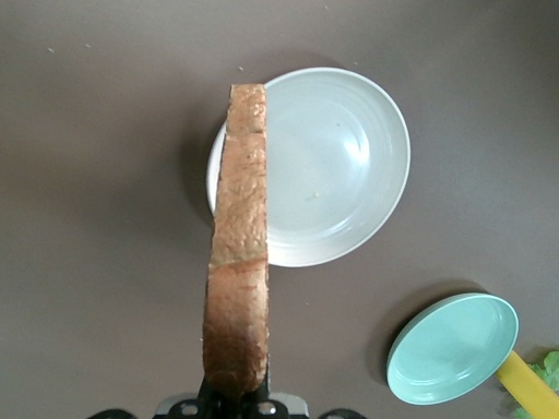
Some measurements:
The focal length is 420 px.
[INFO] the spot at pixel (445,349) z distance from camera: 61.6 centimetres
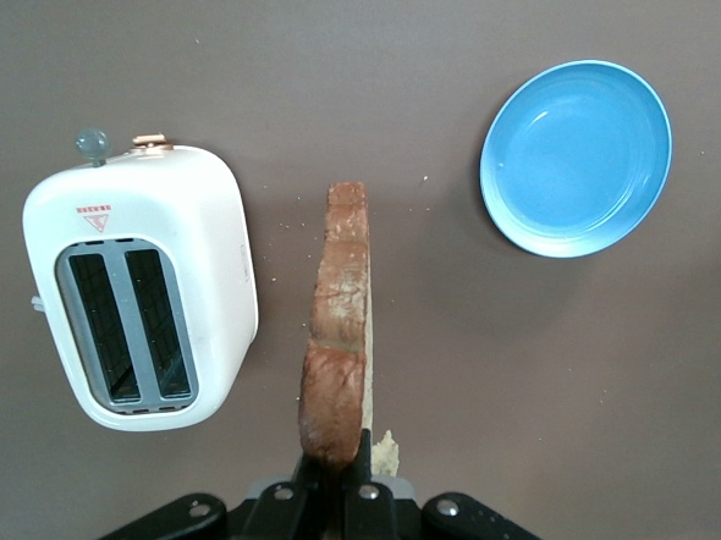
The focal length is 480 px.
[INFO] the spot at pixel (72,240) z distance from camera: 34.3 centimetres
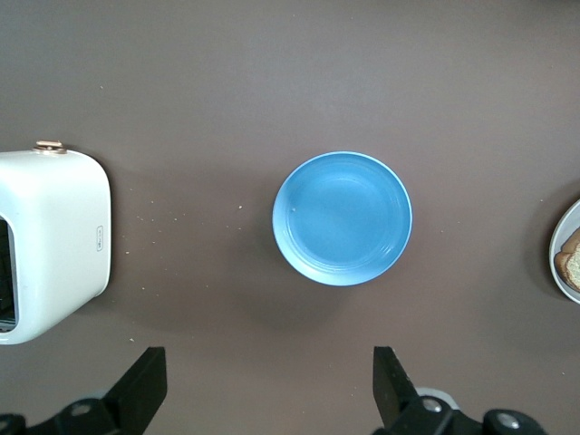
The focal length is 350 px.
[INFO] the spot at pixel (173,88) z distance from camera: 49.1 centimetres
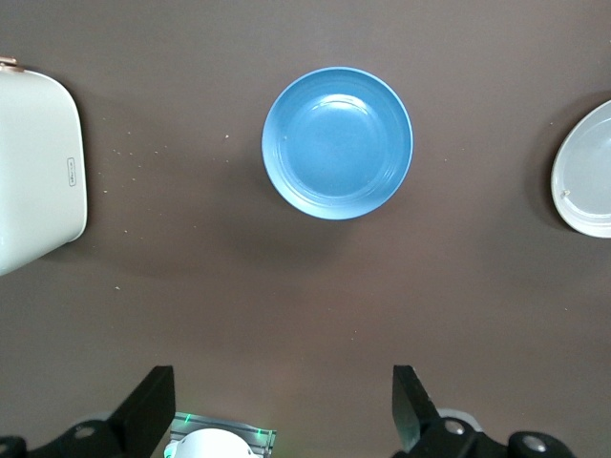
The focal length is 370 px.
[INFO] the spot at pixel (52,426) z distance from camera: 69.3 centimetres
